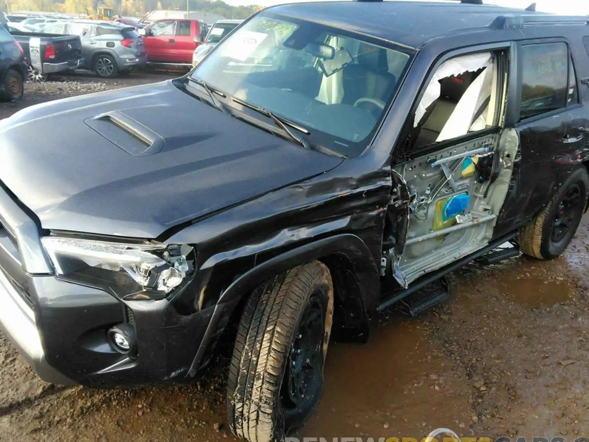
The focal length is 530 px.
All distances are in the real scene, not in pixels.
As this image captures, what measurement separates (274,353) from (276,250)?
1.49ft

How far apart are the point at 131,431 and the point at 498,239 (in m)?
2.98

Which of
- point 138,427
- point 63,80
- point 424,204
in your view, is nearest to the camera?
point 138,427

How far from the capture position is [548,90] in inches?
153

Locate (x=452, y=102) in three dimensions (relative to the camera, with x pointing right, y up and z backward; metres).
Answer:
(1.02, 0.76, -3.41)

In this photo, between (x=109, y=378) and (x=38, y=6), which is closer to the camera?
(x=109, y=378)

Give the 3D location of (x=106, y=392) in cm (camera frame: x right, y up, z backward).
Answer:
(-98, -89, -280)

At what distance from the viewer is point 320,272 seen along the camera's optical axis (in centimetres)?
254

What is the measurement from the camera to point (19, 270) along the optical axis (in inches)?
85.7

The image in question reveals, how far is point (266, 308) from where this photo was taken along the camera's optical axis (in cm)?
235

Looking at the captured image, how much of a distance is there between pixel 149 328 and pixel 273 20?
243 centimetres

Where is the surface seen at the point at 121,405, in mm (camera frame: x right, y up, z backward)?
(-881, -940, -2743)

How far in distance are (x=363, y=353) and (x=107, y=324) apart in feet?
5.94

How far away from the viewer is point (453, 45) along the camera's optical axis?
120 inches

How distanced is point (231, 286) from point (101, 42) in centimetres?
1428

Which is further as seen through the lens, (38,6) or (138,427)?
(38,6)

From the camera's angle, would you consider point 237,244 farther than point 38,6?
No

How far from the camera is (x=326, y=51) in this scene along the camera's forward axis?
10.5 ft

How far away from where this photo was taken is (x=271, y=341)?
2333 mm

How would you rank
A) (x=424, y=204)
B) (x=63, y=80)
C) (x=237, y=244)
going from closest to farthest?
(x=237, y=244)
(x=424, y=204)
(x=63, y=80)

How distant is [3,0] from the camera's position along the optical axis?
75550 millimetres

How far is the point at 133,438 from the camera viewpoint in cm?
257

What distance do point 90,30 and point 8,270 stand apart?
14451 millimetres
